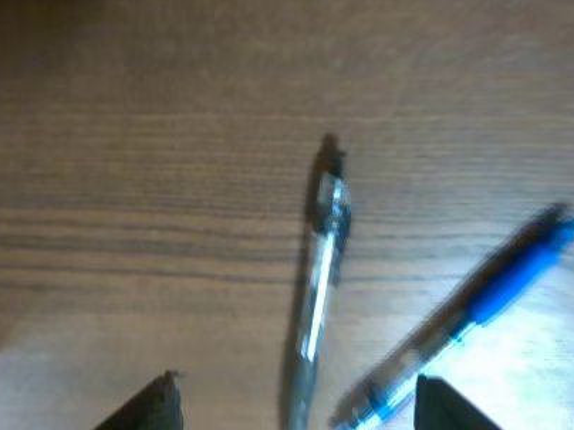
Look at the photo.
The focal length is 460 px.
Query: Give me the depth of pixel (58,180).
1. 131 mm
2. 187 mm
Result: 2
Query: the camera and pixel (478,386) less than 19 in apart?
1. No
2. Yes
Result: 2
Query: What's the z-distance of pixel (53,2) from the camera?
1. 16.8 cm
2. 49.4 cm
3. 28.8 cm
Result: 1
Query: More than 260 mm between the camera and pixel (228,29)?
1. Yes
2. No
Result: 2
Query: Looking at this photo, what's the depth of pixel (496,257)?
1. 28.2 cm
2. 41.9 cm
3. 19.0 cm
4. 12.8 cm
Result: 3
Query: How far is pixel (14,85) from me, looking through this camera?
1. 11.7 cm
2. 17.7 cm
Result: 2
